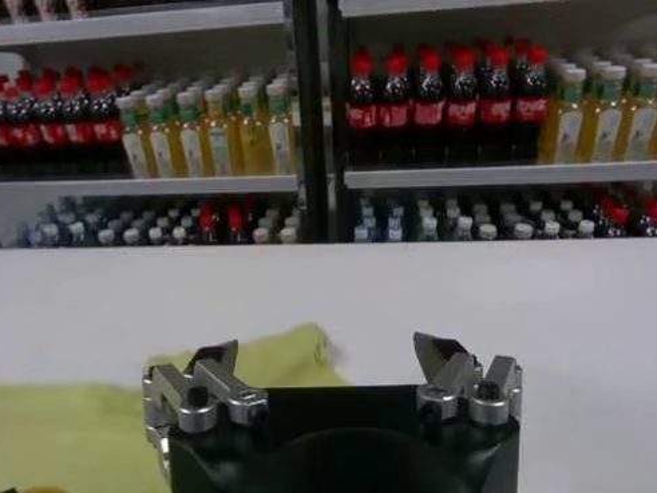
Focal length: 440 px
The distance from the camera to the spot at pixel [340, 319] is 41.9 cm.
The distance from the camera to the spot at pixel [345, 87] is 97.6 cm.
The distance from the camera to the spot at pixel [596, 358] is 35.7 cm.
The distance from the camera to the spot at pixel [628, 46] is 110.2 cm.
